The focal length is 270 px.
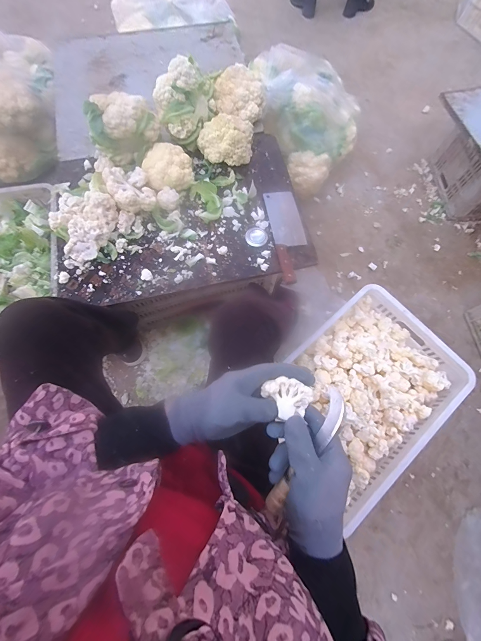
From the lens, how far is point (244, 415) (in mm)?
332

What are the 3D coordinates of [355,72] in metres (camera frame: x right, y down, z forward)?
(0.652, -1.412, 1.559)

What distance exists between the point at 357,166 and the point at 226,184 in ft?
2.641

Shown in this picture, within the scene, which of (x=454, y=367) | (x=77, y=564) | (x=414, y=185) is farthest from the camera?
(x=414, y=185)

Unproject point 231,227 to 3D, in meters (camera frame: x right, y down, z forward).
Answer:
(-0.025, -0.271, 0.795)

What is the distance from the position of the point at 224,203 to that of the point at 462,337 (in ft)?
3.296

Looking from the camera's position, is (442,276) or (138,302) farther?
(442,276)

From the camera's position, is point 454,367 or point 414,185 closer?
point 454,367

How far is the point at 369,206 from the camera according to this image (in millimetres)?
1203

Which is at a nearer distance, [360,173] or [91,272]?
[91,272]

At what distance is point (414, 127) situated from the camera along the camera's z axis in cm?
138.0

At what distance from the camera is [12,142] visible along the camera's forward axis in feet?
3.258

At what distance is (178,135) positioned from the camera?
2.572 feet

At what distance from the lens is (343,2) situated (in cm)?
169.8

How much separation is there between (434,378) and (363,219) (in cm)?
75.3

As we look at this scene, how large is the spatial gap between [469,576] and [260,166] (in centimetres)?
123.4

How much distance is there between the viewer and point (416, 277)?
109.7cm

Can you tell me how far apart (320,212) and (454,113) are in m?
0.552

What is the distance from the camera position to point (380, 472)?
0.645 m

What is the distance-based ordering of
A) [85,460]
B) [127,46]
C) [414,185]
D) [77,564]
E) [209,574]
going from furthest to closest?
[414,185], [127,46], [85,460], [209,574], [77,564]

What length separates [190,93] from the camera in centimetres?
73.6

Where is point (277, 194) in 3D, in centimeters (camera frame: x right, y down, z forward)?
(11.2, -38.1, 82.7)

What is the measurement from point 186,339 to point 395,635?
1018mm
